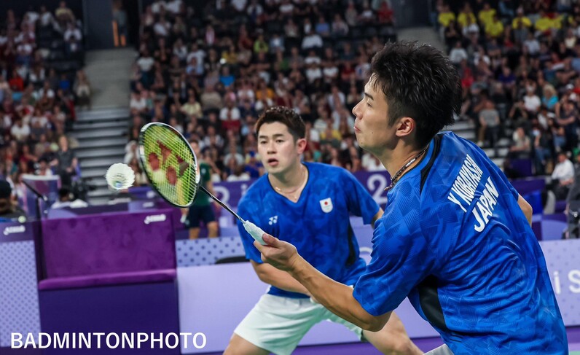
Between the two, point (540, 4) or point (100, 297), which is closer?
point (100, 297)

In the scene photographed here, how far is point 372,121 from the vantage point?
2.34 m

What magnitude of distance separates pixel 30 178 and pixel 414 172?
8.48m

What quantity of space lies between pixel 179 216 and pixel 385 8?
33.5 feet

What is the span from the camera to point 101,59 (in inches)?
763

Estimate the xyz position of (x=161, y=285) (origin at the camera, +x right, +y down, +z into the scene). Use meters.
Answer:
(-0.99, 0.83, 5.84)

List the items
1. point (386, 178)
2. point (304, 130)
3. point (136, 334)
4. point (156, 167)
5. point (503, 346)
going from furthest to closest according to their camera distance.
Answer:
point (386, 178)
point (136, 334)
point (304, 130)
point (156, 167)
point (503, 346)

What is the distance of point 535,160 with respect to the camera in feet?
43.8

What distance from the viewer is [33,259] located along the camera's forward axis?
19.5ft

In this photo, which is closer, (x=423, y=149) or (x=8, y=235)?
(x=423, y=149)

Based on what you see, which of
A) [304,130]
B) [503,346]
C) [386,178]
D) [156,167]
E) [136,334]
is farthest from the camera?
[386,178]

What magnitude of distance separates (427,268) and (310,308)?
1930mm

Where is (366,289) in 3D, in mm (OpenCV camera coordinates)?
(228, 333, 2262)

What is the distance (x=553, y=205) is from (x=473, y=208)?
28.5ft

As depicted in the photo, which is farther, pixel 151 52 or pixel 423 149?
pixel 151 52

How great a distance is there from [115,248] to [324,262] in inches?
98.8

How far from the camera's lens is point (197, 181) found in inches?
117

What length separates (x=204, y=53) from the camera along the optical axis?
17312mm

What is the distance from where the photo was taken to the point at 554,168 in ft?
42.3

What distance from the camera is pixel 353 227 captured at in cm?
733

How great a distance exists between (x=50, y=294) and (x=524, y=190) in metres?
6.91

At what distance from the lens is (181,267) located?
602 centimetres

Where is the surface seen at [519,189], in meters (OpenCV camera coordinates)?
(3.17, 0.16, 10.45)
